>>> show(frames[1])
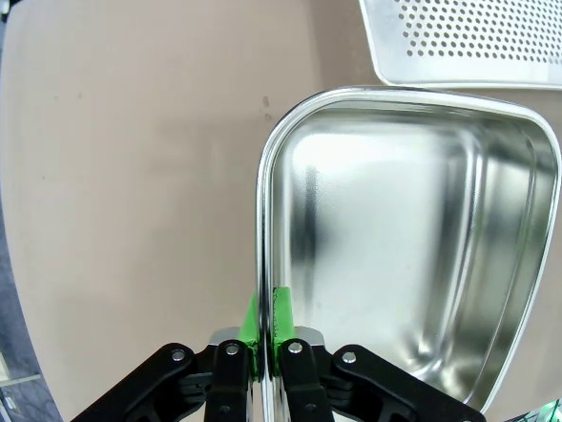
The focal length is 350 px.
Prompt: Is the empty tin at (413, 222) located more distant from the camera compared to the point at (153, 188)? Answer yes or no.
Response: no

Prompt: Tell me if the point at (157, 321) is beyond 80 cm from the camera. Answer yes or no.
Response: no

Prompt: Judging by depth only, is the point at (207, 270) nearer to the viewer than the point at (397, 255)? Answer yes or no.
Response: no

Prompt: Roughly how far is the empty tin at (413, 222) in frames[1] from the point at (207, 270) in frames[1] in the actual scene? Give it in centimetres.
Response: 19.3

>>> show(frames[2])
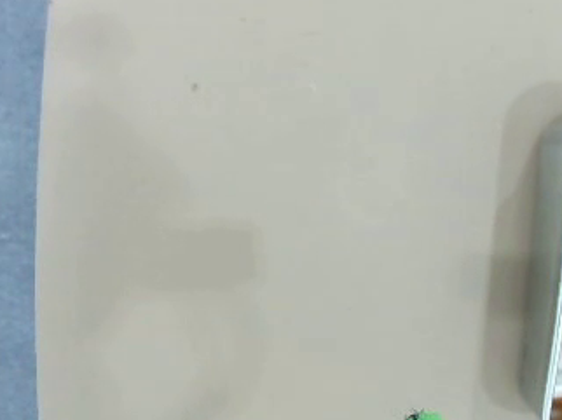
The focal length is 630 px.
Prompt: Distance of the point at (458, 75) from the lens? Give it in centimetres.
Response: 31.1

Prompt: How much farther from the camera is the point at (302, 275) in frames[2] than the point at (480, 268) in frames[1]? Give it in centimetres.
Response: 9.3

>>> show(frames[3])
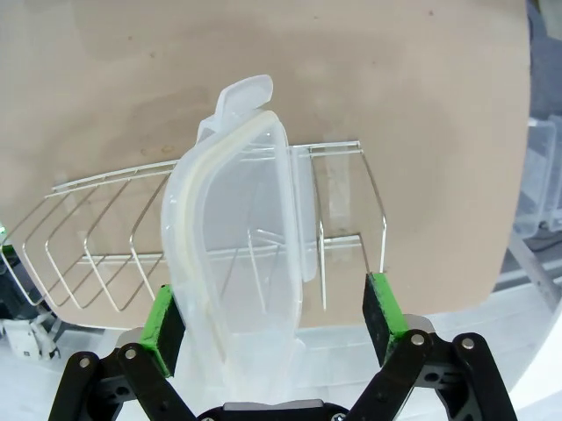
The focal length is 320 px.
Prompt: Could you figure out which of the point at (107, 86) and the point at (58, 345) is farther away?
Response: point at (58, 345)

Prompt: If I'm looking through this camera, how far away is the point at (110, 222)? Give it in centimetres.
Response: 28.5

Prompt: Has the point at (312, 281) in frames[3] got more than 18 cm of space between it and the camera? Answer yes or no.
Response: yes

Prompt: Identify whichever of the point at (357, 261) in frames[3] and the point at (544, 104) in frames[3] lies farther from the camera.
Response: point at (544, 104) in frames[3]

